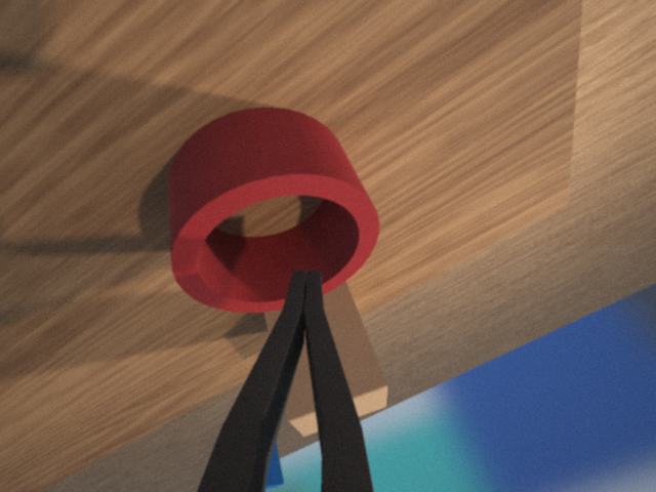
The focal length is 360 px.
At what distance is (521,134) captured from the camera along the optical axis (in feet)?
0.739

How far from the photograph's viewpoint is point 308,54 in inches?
5.87

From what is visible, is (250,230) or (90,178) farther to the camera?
(250,230)

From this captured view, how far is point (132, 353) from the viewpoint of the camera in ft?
0.930

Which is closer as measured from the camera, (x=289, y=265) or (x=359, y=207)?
(x=359, y=207)

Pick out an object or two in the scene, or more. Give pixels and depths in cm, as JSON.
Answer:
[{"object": "box", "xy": [352, 358], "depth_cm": 24.5}]

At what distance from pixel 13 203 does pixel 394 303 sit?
2138 mm

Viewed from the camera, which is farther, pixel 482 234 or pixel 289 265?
pixel 482 234

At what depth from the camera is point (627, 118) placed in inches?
58.96

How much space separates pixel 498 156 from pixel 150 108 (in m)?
0.204

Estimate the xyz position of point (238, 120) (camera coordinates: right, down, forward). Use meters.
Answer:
(-0.038, -0.054, 0.154)

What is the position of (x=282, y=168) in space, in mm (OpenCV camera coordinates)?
(-17, -29, 134)

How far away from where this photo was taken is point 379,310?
2199 millimetres

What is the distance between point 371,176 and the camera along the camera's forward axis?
8.43 inches

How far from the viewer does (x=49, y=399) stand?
0.299 m

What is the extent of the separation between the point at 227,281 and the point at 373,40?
5.23 inches

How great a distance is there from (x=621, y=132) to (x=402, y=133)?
1891 millimetres

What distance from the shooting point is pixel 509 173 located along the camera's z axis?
0.252 metres
